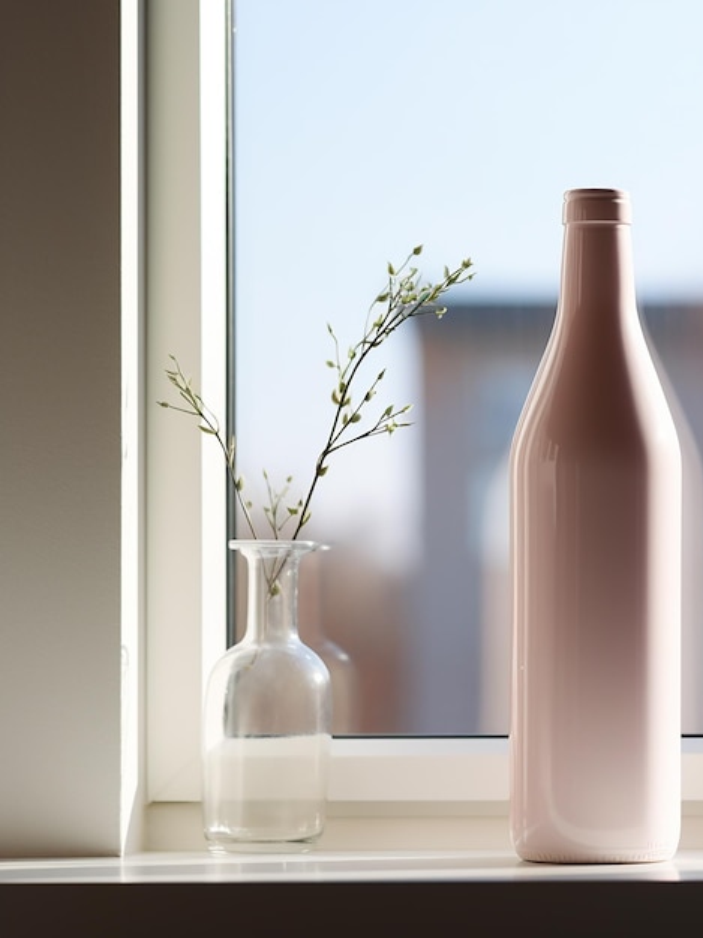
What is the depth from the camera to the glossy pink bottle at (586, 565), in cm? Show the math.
Opposite edges: (595, 187), (595, 862)
Real size parallel to the image plane ≈ 30.2 cm
Apparent size = 862 − 187 = 675 px
Focal length ≈ 2720 px
Distance from the camera = focal length × real size / apparent size = 2720 × 30.2 / 675 = 121.7 cm
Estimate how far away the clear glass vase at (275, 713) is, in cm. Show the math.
Opposite edges: (269, 540), (269, 846)
Real size parallel to the image plane ≈ 14.2 cm
Apparent size = 846 − 540 = 306 px
Distance from the camera = focal length × real size / apparent size = 2720 × 14.2 / 306 = 126.2 cm
